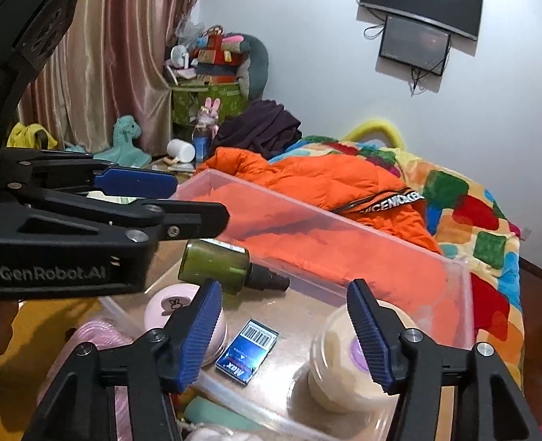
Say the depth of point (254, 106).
That's 94.8 cm.
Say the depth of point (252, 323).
That's 18.6 cm.
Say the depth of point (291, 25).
That's 134.7 cm.
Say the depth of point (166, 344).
That's 7.0 cm.
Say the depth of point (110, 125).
That's 145.0 cm.
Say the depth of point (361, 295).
That's 9.8 cm.
